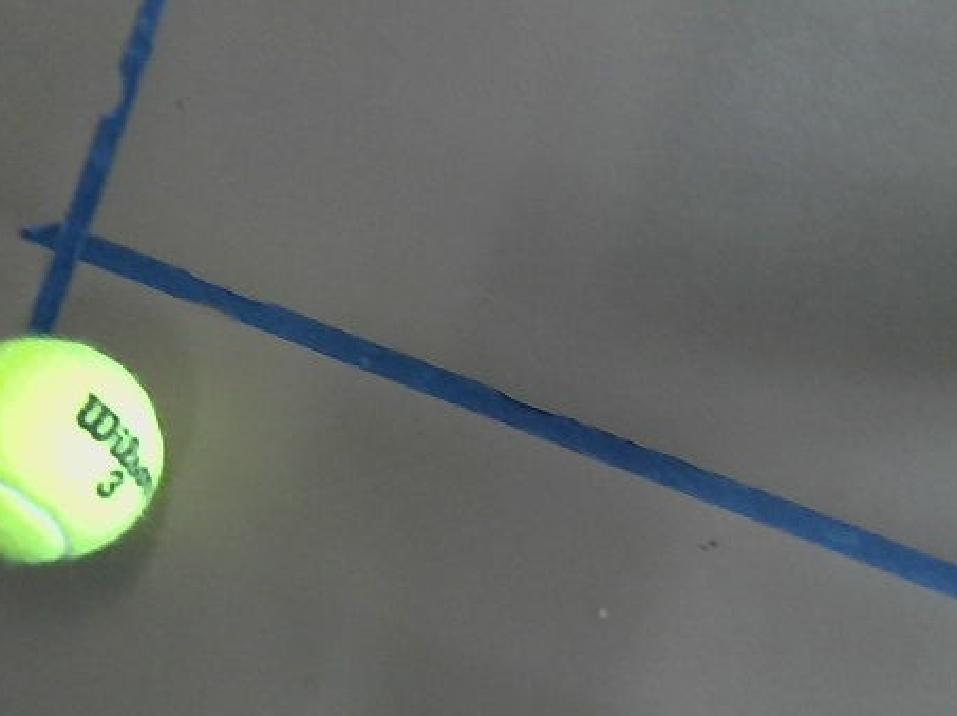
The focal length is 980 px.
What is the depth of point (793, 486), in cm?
31.9
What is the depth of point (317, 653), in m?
0.334
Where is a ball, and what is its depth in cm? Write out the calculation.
Position in the image: (41, 450)
Endpoints: (40, 336), (40, 560)
Size in the image = 560 - 336 = 224 px
Actual size ≈ 6.8 cm
Depth = focal length · actual size / size in the image = 980 · 6.8 / 224 = 29.8 cm
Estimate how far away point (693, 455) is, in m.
0.322
